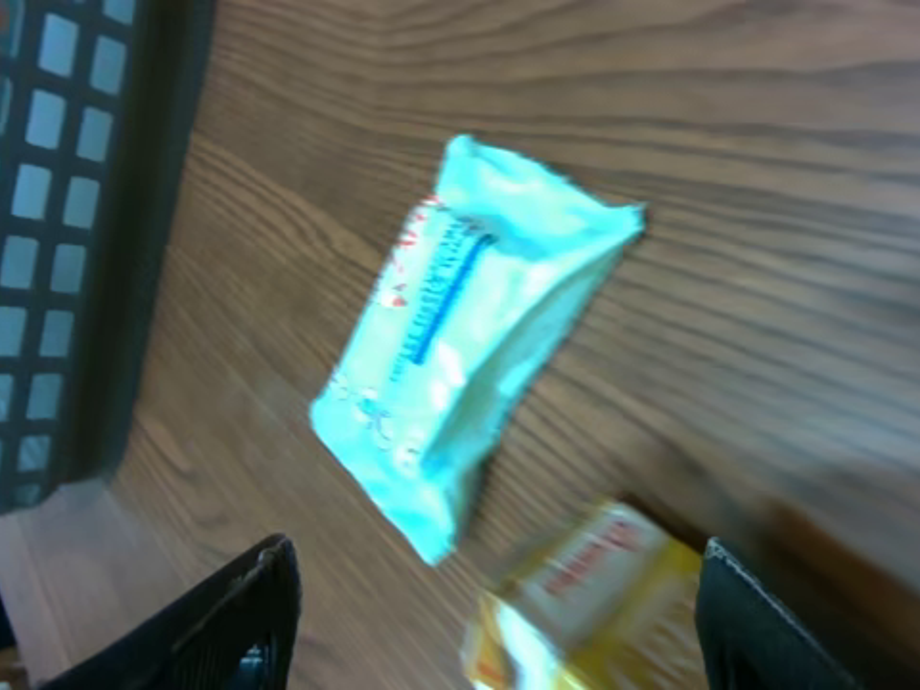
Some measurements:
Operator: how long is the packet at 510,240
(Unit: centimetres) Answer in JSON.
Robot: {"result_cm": 12.7}
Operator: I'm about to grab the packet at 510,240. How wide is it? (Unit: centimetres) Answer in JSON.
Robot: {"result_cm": 6.2}
